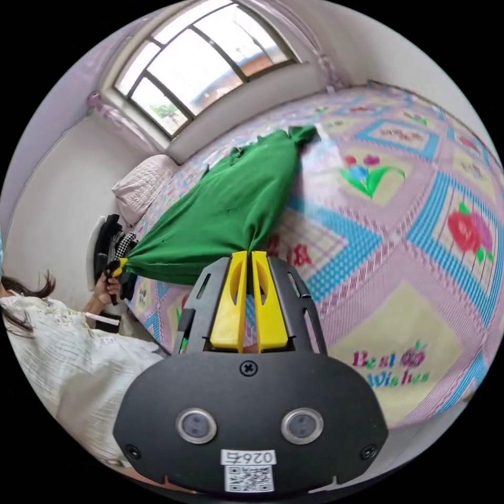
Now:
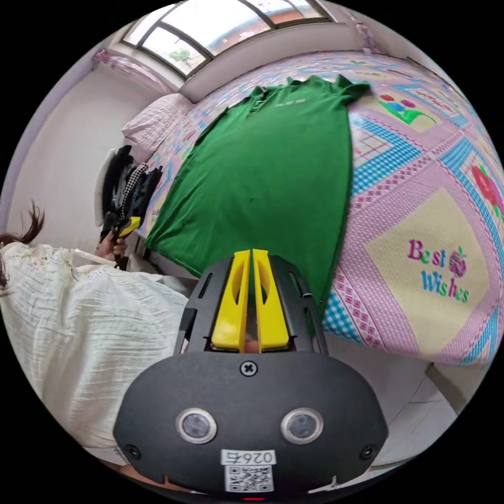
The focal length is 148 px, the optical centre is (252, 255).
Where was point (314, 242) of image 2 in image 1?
hidden
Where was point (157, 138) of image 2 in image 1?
[145, 200]
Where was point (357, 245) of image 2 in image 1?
hidden
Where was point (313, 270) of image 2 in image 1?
hidden
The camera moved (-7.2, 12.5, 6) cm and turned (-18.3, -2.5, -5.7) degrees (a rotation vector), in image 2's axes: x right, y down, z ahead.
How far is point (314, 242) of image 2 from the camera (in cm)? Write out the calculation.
Same point in image 1: hidden, so can't triangulate
Depth ≈ 21.0 cm
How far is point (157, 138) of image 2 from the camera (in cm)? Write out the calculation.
Same point in image 1: (145, 200)
Lens distortion: too large to triangulate
Depth ≈ 132.1 cm
